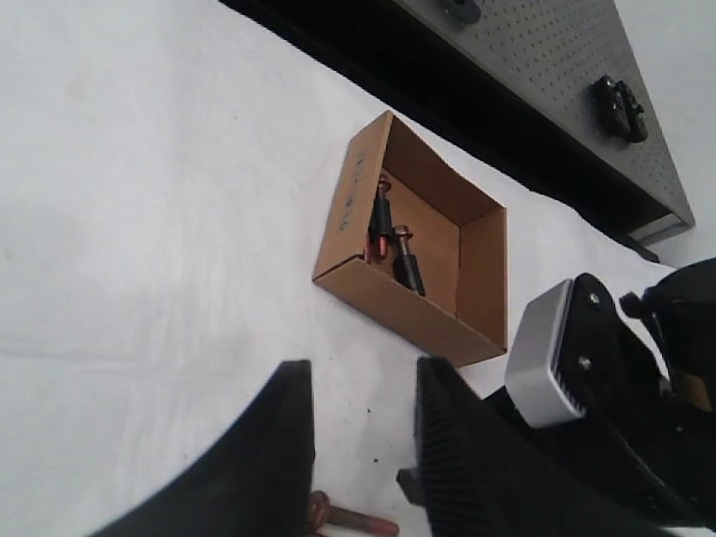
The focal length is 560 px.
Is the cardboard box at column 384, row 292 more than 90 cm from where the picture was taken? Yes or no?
No
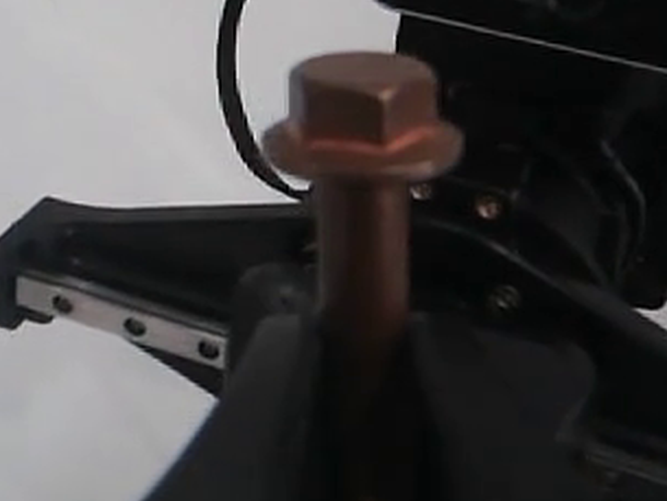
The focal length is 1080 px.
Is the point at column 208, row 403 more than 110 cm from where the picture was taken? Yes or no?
No
